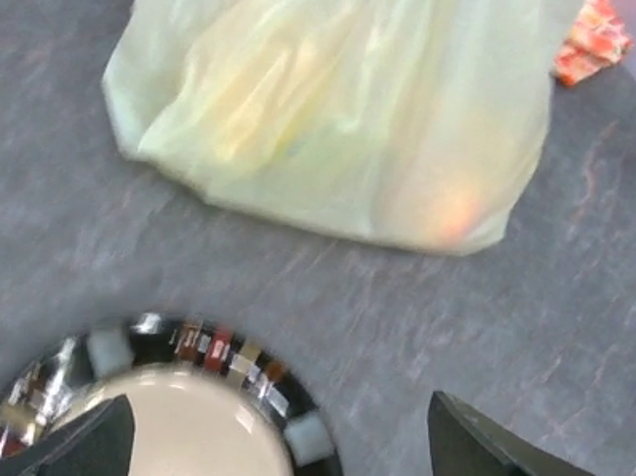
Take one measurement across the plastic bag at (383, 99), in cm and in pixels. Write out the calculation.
Physical size ≈ 31.4 cm
Edges: (107, 99), (548, 99)
Size in pixels = 548 - 107 = 441 px
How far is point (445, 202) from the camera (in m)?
0.45
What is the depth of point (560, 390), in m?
0.52
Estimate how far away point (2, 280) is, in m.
0.41
